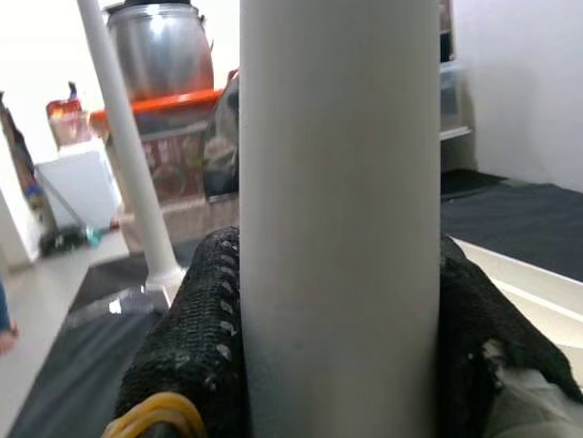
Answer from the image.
### What distance separates point <96, 63> from the camera, in inches? Digits only.
18.0

### How do point <193, 155> and point <420, 174> compare, which is closer to the camera?
point <420, 174>

### Find the depth of point <197, 21>. Measure in inches. Digits only.
43.2

### From the camera's viewpoint, is point <116, 147> closer in than point <416, 209>? (Y/N)
N.

### In this picture, how far from the camera is point <435, 310>, in inches? Digits only.
2.6

### Can you measure point <96, 63> to point <197, 21>, in inches? Digits only.
28.5

### I need the actual distance from point <416, 209> to point <420, 174>, not the on-screen one. Measure in inches. Digits only.
0.2

### how far is it point <435, 310> to point <193, 155>
Measure in inches. Digits only.
42.7

